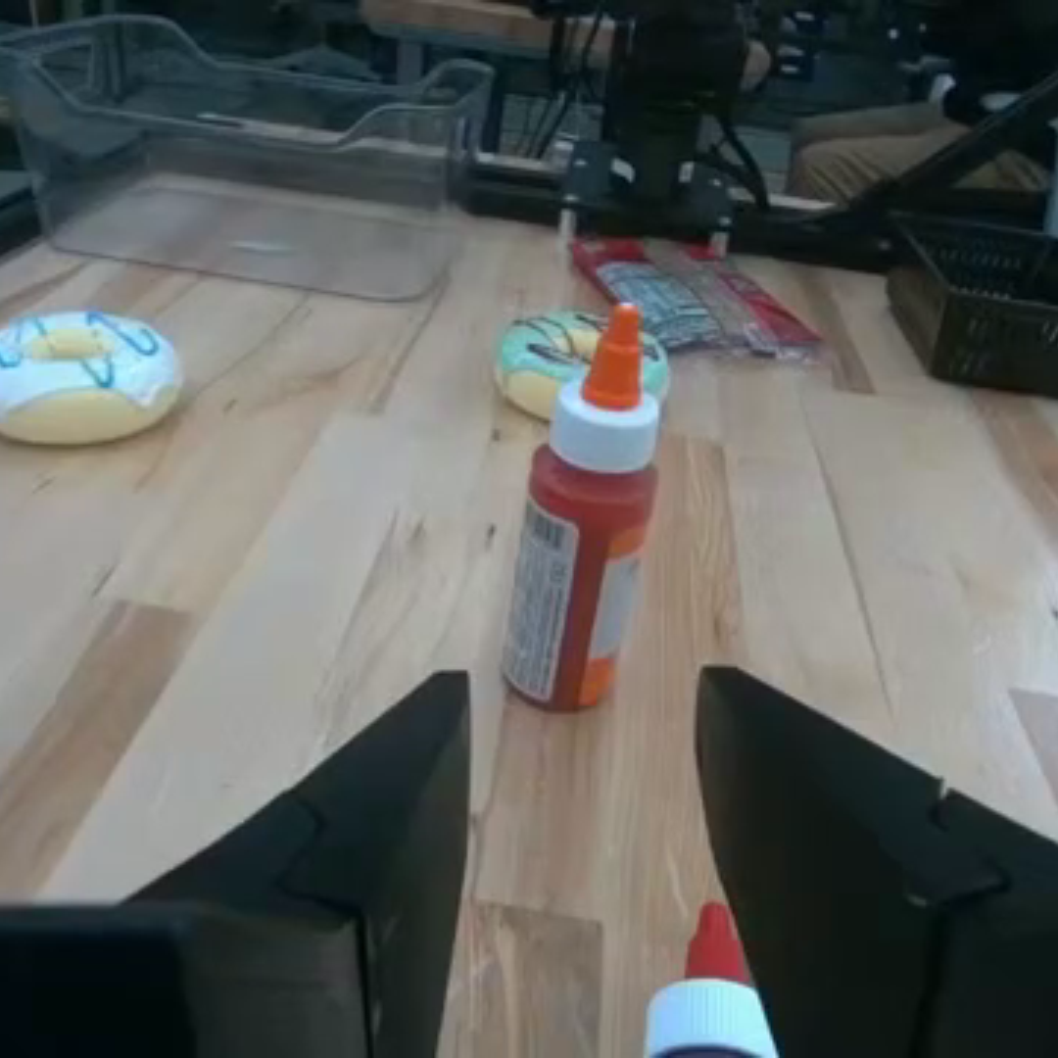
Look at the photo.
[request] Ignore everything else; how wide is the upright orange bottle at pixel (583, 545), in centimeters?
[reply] Best guess: 3.3cm.
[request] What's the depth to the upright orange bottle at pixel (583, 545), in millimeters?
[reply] Estimated at 251mm.
